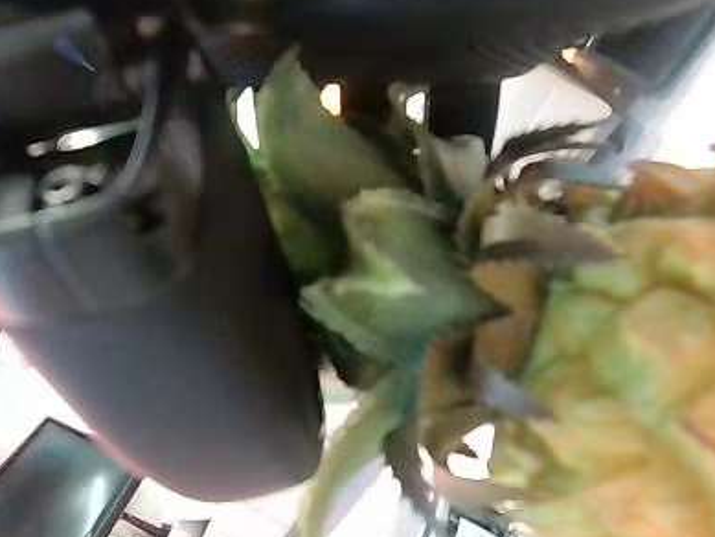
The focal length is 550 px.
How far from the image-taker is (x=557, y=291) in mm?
86

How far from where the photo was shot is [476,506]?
89 mm

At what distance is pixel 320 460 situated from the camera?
0.298ft

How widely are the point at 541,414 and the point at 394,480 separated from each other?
2.7 centimetres

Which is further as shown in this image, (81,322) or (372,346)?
(372,346)

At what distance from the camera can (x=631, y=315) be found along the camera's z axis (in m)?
0.080

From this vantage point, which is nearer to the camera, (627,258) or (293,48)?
(293,48)

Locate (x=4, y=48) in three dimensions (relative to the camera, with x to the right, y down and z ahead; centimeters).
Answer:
(-3.4, -2.1, 4.9)

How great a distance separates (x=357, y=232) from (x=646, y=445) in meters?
0.048

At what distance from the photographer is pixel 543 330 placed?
0.086 meters

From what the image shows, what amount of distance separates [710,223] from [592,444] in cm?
3.7

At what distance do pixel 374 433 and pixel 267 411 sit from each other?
0.018 m

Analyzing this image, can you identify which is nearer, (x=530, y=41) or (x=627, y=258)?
(x=530, y=41)

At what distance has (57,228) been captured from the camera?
0.167ft

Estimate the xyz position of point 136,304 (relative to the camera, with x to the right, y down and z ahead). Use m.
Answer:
(-0.024, 0.004, 0.058)

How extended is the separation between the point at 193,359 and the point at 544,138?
7.4 cm

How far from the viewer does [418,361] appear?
8.5 centimetres

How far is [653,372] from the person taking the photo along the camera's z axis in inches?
3.06

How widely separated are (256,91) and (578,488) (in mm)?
72

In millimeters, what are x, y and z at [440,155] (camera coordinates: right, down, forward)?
(13, -18, 88)

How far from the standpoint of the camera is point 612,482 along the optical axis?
8.1 centimetres
